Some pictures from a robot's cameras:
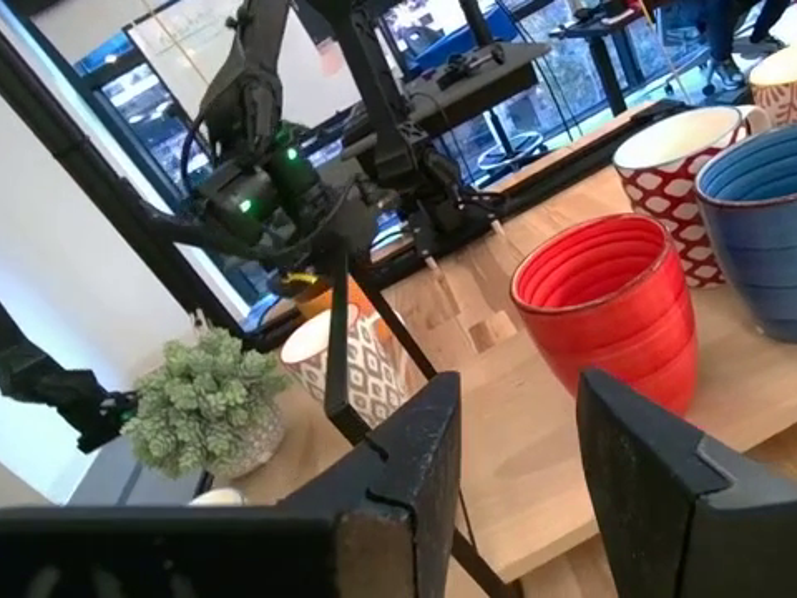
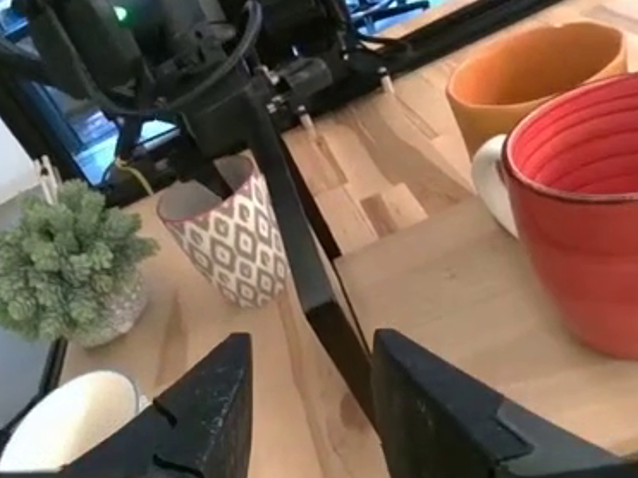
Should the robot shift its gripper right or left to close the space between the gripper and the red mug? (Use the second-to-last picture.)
Right.
